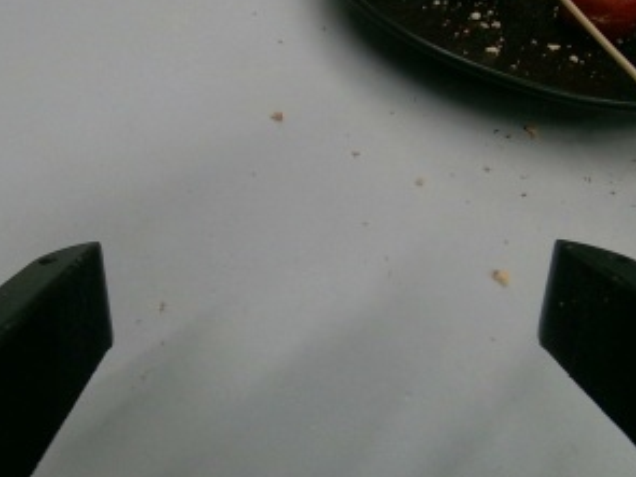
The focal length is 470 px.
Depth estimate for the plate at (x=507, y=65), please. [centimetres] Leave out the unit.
17.9

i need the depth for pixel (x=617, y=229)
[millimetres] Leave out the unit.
163

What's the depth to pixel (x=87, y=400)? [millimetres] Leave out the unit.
108

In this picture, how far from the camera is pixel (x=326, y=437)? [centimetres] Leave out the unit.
11.2

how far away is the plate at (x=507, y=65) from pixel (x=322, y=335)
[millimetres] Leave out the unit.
125

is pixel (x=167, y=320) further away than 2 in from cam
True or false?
True

